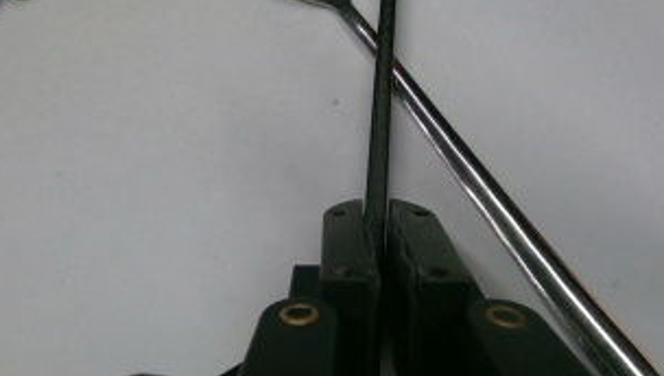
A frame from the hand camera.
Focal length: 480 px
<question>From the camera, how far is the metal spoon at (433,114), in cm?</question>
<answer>12.4 centimeters</answer>
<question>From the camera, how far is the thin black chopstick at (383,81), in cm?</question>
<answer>12.9 centimeters</answer>
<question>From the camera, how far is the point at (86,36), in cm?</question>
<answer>14.7 centimeters</answer>
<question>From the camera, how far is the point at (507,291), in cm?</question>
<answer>10.4 centimeters</answer>
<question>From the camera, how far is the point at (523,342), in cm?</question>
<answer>6.1 centimeters</answer>
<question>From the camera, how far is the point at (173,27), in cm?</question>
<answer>14.6 centimeters</answer>
